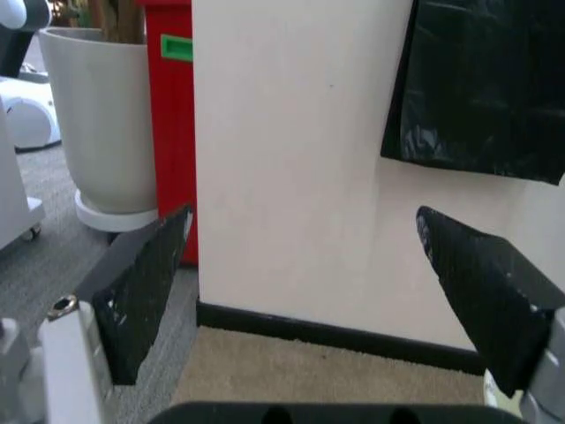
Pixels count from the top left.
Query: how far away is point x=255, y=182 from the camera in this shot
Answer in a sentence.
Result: The distance from the camera to point x=255, y=182 comes out to 25.0 inches.
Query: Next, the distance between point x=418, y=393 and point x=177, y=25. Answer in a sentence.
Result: Measured in 3D, the distance from point x=418, y=393 to point x=177, y=25 is 34.9 inches.
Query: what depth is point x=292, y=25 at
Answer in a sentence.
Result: The distance from the camera to point x=292, y=25 comes out to 20.6 inches.
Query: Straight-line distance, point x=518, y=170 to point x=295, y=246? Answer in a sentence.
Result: The vector from point x=518, y=170 to point x=295, y=246 has a length of 17.7 inches.
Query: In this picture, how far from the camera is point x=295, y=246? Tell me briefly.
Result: The depth of point x=295, y=246 is 26.6 inches.
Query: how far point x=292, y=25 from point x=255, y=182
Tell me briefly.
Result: Going straight from point x=292, y=25 to point x=255, y=182 covers 9.8 inches.
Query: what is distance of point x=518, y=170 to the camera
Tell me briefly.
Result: Point x=518, y=170 has a depth from the camera of 20.5 inches.
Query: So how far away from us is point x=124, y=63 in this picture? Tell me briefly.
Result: Judging by eye, point x=124, y=63 is 29.8 inches from the camera.
